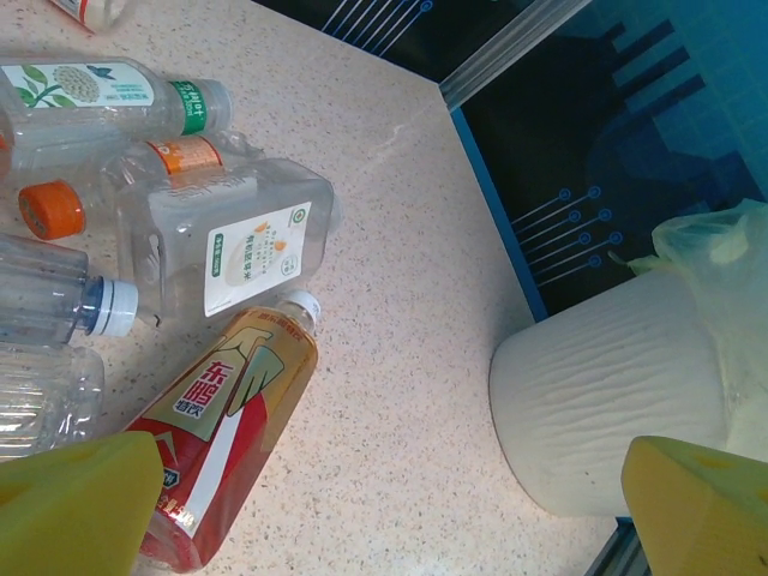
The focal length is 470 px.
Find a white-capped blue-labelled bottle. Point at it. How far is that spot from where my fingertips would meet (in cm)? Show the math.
Where the fingertips would meet: pixel (390, 458), depth ~ 9.3 cm
White-capped blue-labelled bottle: pixel (52, 299), depth ~ 23.0 cm
Forward = object depth - fingertip depth = 23.0 - 9.3 = 13.7 cm
Right of the fingertips ~ -16.6 cm
Down from the fingertips ~ -2.8 cm
Total distance = sqrt(forward**2 + right**2 + down**2) = sqrt(13.7**2 + (-16.6)**2 + (-2.8)**2) = 21.7 cm
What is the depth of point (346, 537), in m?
0.334
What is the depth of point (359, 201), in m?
0.501
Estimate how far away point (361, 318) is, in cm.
43.4
